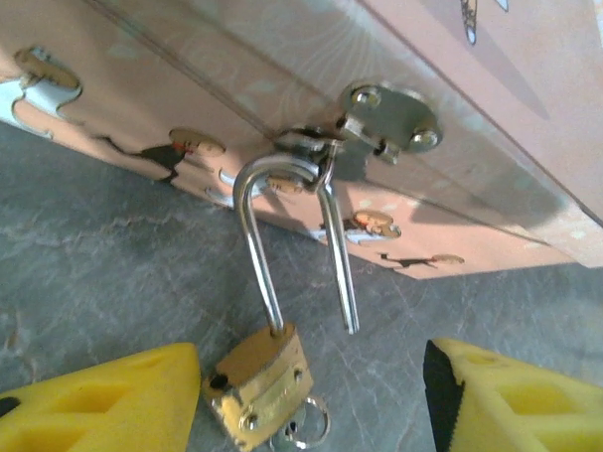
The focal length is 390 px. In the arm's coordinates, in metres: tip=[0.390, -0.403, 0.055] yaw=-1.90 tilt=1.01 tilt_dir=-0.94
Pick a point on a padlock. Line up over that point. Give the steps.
Padlock: pixel (261, 385)
Where the gripper would land: (267, 358)
Offset right in the picture ≈ -0.001 m
Offset up in the picture ≈ -0.007 m
Picture right, in the arm's axes = (cos(yaw), sin(yaw)) = (cos(-1.90), sin(-1.90)) = (-0.323, -0.946)
Picture up, in the arm's axes = (-sin(yaw), cos(yaw)) = (0.946, -0.323)
Move = offset right · picture right + offset up · picture up = -0.001 · (-0.323, -0.946) + (-0.007) · (0.946, -0.323) = (-0.006, 0.003) m
New position = tip + move = (0.390, -0.403) + (-0.006, 0.003) = (0.384, -0.400) m
Length of the move = √((-0.006)² + 0.003²) = 0.007 m
Lined up before moving (within 0.02 m)? 0.007 < 0.02, so yes
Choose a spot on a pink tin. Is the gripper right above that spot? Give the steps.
Pink tin: pixel (172, 66)
Where the gripper would land: (267, 358)
Offset right in the picture ≈ -0.047 m
Offset up in the picture ≈ 0.050 m
Picture right, in the arm's axes = (cos(yaw), sin(yaw)) = (cos(-1.90), sin(-1.90)) = (-0.323, -0.946)
Picture up, in the arm's axes = (-sin(yaw), cos(yaw)) = (0.946, -0.323)
Move = offset right · picture right + offset up · picture up = -0.047 · (-0.323, -0.946) + 0.050 · (0.946, -0.323) = (0.062, 0.028) m
New position = tip + move = (0.390, -0.403) + (0.062, 0.028) = (0.452, -0.375) m
Length of the move = √(0.062² + 0.028²) = 0.068 m
Lined up (within 0.02 m)? 0.068 ≥ 0.02, so no
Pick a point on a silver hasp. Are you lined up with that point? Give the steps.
Silver hasp: pixel (389, 120)
Where the gripper would land: (267, 358)
Offset right in the picture ≈ -0.014 m (as if seen from straight overhead; perspective puts the point's pixel right of the landing spot)
Offset up in the picture ≈ 0.043 m
Picture right, in the arm's axes = (cos(yaw), sin(yaw)) = (cos(-1.90), sin(-1.90)) = (-0.323, -0.946)
Picture up, in the arm's axes = (-sin(yaw), cos(yaw)) = (0.946, -0.323)
Move = offset right · picture right + offset up · picture up = -0.014 · (-0.323, -0.946) + 0.043 · (0.946, -0.323) = (0.045, -0.001) m
New position = tip + move = (0.390, -0.403) + (0.045, -0.001) = (0.435, -0.404) m
Length of the move = √(0.045² + (-0.001)²) = 0.045 m
Lined up (within 0.02 m)? 0.045 ≥ 0.02, so no
